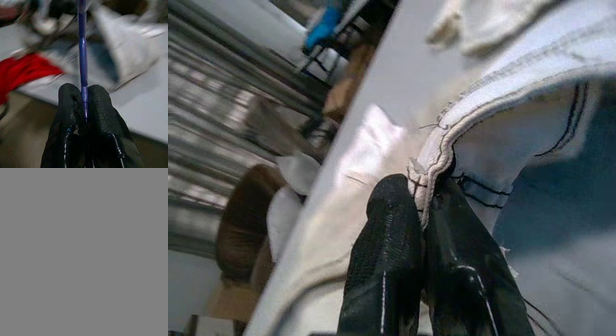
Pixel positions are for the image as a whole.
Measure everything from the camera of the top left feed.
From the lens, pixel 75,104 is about 73 millimetres away.
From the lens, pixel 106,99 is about 79 millimetres away.
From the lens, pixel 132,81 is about 308 millimetres away.
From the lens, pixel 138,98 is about 266 millimetres away.
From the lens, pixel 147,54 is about 324 millimetres away.
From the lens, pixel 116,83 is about 282 millimetres away.
